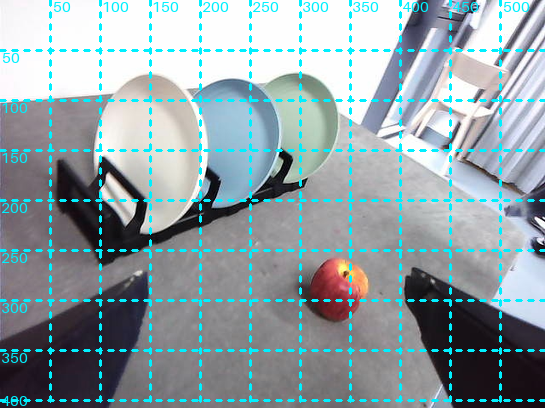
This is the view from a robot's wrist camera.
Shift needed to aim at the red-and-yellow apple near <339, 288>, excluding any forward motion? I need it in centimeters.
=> 7.4 centimetres right and 19.2 centimetres down to line up with the red-and-yellow apple near <339, 288>.
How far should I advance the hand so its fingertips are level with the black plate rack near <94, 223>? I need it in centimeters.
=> 31.3 centimetres in the pointing direction.
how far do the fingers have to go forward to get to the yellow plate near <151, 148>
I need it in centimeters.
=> Around 40.8 centimetres to go.
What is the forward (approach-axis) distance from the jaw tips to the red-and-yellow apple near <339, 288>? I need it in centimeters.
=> About 29.4 centimetres along the axis.
